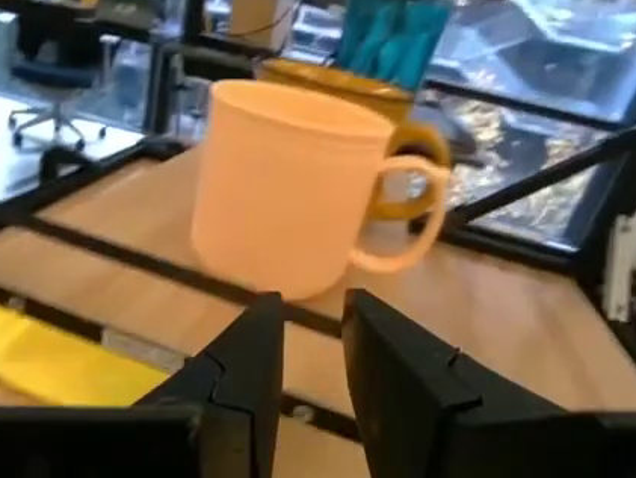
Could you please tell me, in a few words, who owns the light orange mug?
Can't tell from the photo.
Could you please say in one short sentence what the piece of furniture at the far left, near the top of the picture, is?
It is a swivel chair with a wheeled base.
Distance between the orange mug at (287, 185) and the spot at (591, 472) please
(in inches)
6.9 in
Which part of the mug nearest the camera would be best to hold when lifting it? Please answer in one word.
Handle
